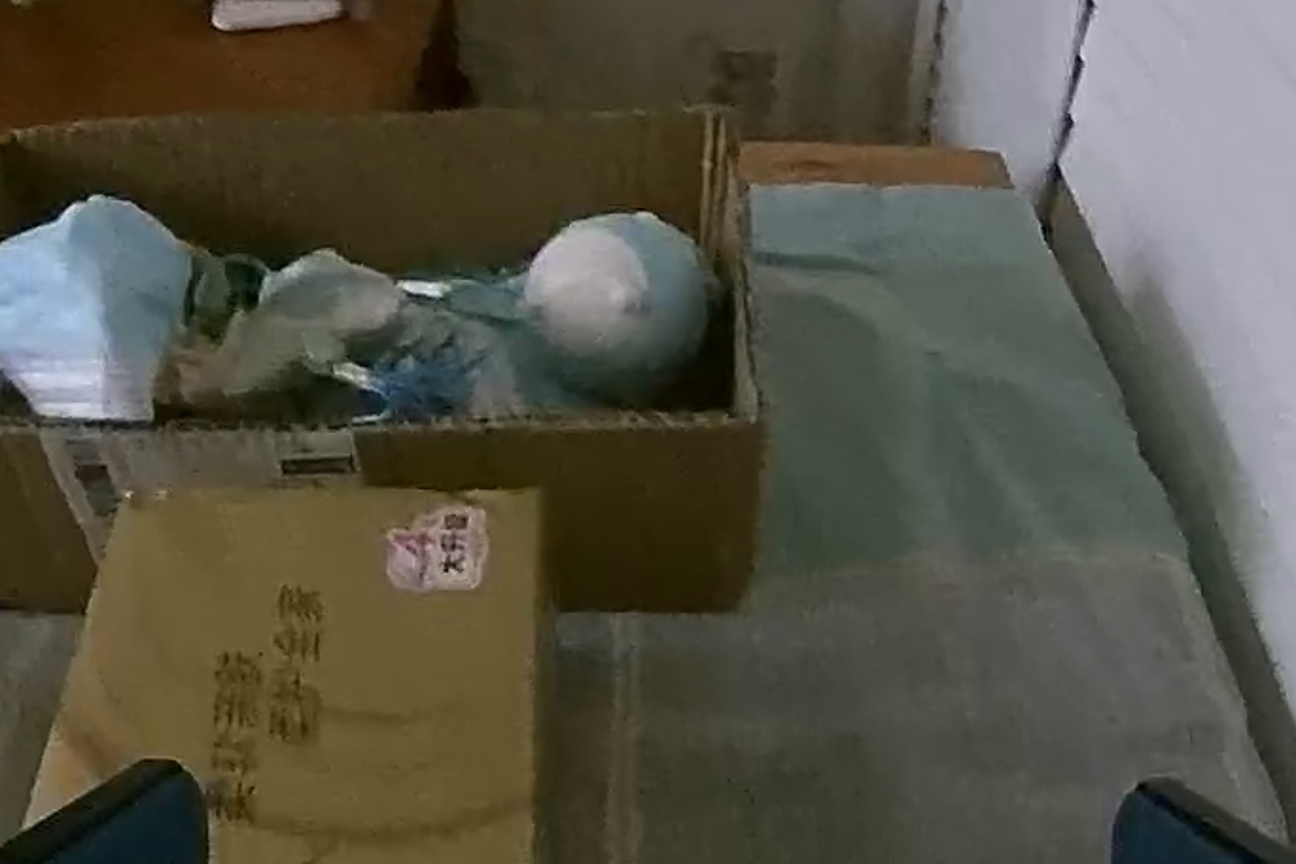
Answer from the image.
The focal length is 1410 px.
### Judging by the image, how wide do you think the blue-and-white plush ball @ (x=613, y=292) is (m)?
0.046 meters

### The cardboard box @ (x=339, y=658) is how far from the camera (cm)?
25.7 centimeters

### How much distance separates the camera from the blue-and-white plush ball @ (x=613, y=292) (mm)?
337 millimeters

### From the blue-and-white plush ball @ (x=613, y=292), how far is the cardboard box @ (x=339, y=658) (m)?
0.121 meters

